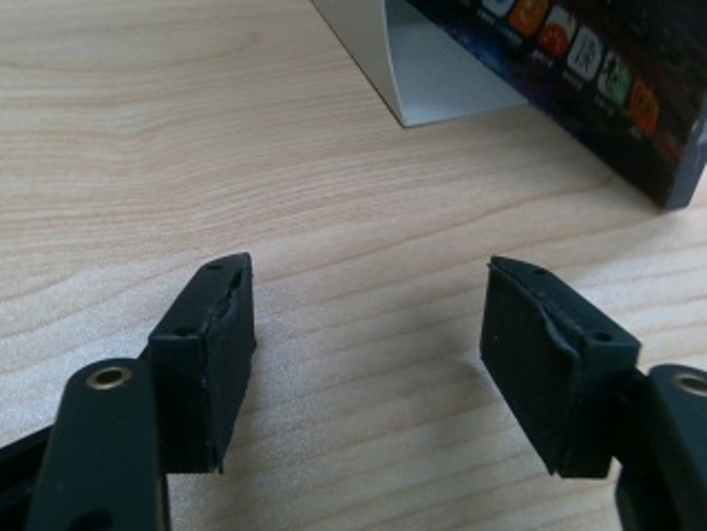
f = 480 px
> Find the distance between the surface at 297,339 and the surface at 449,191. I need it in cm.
Taking depth into account, the surface at 297,339 and the surface at 449,191 are 6.4 cm apart.
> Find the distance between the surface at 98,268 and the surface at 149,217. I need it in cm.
Taking depth into account, the surface at 98,268 and the surface at 149,217 are 1.9 cm apart.
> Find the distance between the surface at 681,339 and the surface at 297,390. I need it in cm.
Taking depth into account, the surface at 681,339 and the surface at 297,390 are 9.4 cm apart.
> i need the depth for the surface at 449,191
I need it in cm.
The surface at 449,191 is at a depth of 14.0 cm.
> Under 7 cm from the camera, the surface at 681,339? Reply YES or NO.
NO
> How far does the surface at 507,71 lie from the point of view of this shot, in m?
From the viewpoint of this photo, the surface at 507,71 is 0.173 m away.
